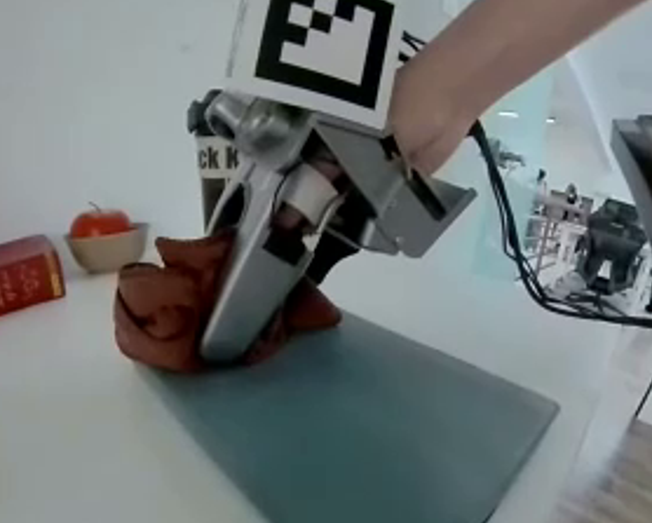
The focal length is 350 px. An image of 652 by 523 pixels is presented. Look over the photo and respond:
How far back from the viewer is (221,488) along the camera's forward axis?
0.118 metres

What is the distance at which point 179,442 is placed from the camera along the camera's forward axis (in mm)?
145

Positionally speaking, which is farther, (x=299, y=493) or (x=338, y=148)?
(x=338, y=148)

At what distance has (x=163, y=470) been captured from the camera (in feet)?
0.415

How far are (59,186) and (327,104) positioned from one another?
0.497m

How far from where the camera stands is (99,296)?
0.347 metres

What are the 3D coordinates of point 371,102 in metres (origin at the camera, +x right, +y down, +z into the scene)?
(0.018, -0.069, 0.155)

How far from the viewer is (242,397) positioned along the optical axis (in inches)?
6.75

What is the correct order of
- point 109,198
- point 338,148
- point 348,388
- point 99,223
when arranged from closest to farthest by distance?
point 338,148
point 348,388
point 99,223
point 109,198

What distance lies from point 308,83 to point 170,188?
1.639 ft

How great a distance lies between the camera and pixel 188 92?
575 mm

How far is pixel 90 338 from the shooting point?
0.252 metres

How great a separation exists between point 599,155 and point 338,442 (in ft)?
15.557

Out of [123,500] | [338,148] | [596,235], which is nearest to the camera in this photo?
[123,500]

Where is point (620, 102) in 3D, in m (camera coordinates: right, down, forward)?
(2.881, -1.866, 3.069)

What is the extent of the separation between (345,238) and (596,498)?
1574mm

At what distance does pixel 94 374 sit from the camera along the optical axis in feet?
0.659

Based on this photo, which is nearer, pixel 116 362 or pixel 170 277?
pixel 170 277

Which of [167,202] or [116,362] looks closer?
[116,362]

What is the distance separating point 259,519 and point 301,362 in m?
0.107

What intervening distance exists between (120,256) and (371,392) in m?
0.390

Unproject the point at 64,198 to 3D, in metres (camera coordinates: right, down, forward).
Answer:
(-0.372, -0.113, 0.475)

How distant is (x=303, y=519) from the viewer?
101 mm
